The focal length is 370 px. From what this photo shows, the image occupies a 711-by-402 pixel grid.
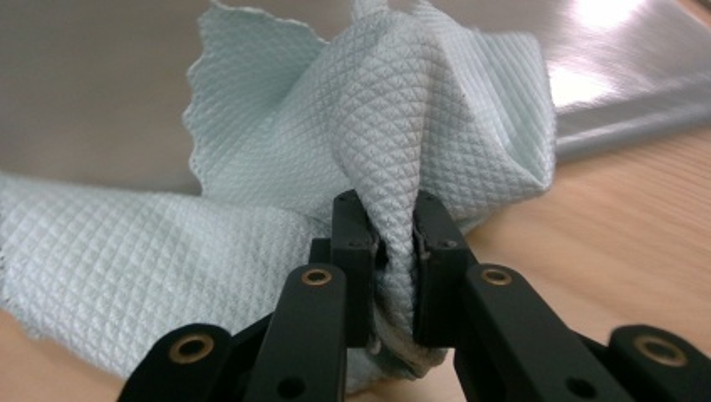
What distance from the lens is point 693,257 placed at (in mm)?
119

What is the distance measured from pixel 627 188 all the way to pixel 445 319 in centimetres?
10.1

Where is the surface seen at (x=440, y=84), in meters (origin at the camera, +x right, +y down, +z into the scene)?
(0.022, -0.030, 0.094)

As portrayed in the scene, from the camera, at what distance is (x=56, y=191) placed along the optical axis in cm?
10.1

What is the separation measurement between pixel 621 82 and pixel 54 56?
24.8 cm

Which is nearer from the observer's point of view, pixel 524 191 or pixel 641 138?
pixel 524 191

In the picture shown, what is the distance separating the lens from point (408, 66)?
0.288 ft

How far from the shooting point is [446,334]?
7.9cm

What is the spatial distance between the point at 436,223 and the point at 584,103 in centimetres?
11.4

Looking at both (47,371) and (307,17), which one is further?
(307,17)

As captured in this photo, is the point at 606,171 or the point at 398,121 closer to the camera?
the point at 398,121

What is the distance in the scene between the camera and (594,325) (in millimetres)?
106

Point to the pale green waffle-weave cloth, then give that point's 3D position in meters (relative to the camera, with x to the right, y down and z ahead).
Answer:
(369, 151), at (0.004, -0.012, 0.089)

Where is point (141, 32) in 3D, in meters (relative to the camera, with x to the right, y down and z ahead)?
(-0.097, -0.077, 0.165)

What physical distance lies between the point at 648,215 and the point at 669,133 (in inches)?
1.82

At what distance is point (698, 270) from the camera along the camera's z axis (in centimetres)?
11.7

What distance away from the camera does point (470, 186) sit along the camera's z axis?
0.101 metres

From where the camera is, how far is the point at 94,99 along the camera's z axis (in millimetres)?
144
